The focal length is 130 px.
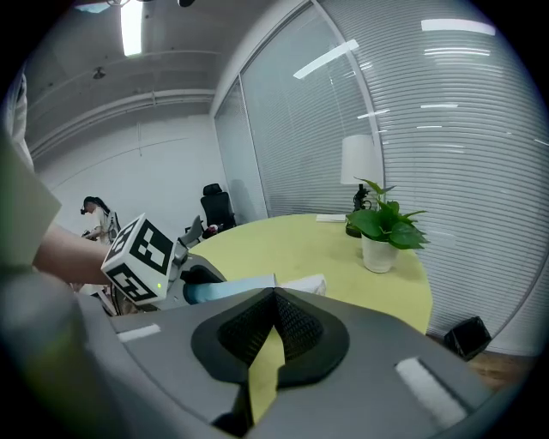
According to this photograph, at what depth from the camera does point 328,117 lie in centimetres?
61.8

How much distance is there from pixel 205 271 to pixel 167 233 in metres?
2.413

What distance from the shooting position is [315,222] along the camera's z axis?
2.344ft

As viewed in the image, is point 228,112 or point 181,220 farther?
point 181,220

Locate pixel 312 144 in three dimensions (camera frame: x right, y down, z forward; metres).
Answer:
(0.250, -0.502, 0.771)

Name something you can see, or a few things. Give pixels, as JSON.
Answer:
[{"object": "umbrella", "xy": [226, 290]}]

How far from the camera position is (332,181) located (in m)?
0.761

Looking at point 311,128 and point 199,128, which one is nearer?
point 311,128

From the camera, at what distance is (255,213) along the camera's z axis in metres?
1.698

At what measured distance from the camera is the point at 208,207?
84.84 inches

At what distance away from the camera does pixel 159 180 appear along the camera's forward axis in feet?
5.590

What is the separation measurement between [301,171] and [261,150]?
54.2 centimetres

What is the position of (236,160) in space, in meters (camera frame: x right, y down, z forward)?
(-0.535, -0.823, 1.665)

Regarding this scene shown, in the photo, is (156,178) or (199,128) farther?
(199,128)

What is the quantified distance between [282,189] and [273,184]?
13.8cm

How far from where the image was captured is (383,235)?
0.233m

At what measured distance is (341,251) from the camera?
15.79 inches

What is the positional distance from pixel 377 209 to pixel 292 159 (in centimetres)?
69.3
